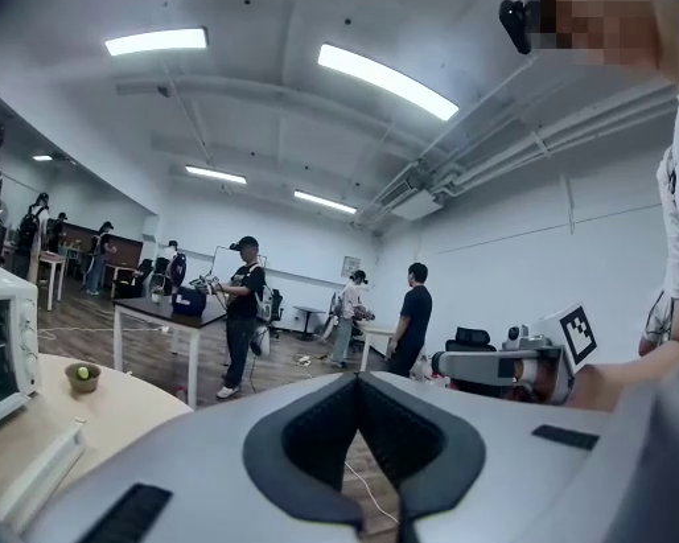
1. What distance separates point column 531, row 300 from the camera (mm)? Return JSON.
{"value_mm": 1452}
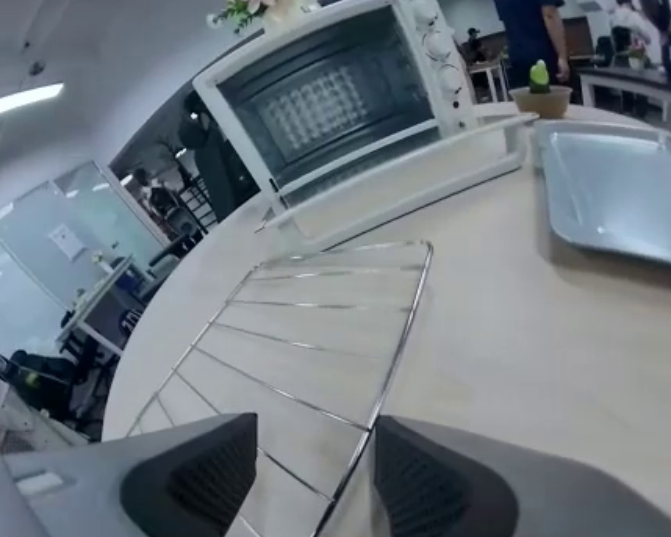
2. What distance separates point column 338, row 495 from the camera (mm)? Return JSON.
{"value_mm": 79}
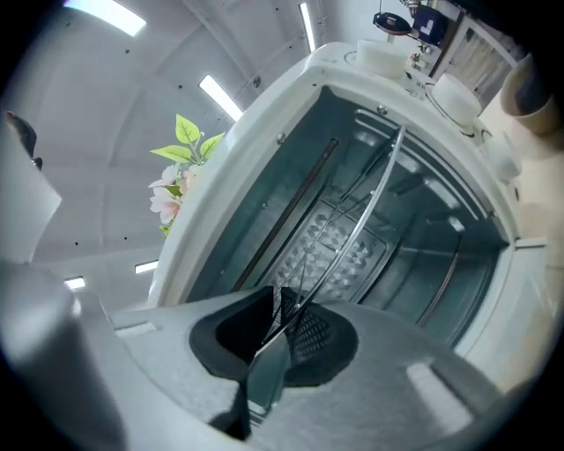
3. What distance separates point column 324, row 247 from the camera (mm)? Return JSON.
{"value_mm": 286}
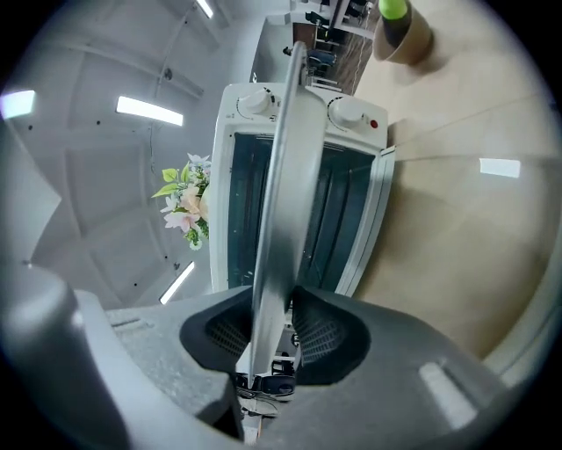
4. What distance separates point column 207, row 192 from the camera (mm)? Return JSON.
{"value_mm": 284}
